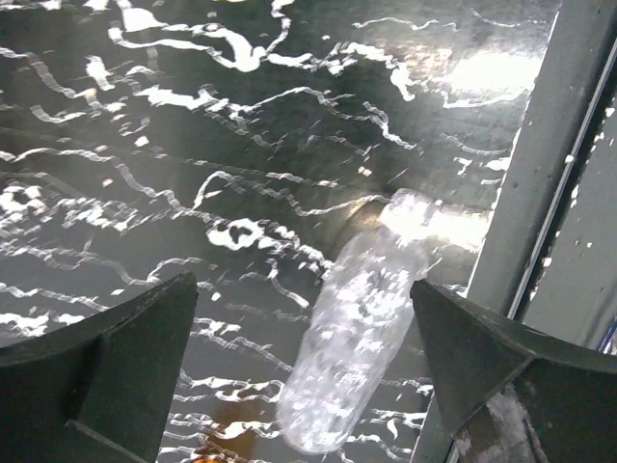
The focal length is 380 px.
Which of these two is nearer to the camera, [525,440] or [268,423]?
[525,440]

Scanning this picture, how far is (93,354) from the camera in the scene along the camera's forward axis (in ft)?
0.270

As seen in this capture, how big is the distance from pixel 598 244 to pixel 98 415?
0.963ft

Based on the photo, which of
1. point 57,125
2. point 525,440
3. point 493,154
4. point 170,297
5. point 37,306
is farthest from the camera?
point 37,306

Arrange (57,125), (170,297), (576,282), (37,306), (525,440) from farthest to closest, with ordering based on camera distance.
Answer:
(37,306) → (57,125) → (576,282) → (170,297) → (525,440)

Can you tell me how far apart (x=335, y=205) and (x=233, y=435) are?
0.891 feet

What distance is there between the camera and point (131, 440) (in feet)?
0.326

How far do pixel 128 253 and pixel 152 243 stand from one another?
0.027 metres

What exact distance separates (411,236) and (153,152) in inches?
7.86

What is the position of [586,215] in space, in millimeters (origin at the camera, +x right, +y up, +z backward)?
(181, 13, -243)

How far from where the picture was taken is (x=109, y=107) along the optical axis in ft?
0.895

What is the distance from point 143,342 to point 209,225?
0.648 ft

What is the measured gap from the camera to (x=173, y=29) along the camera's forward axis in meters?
0.245

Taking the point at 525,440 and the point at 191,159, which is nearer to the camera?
the point at 525,440

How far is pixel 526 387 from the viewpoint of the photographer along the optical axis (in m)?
0.078

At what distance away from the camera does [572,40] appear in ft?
0.699

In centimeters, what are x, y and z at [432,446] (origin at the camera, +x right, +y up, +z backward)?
(11.4, -19.6, -34.5)

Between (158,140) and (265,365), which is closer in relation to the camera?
(158,140)

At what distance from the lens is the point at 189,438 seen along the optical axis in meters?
0.398

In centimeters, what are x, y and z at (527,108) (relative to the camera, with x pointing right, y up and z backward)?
(13.4, 7.8, -22.9)

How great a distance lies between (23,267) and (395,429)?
1.238 ft

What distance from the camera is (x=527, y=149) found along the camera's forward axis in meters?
0.240

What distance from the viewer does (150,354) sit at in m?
0.110
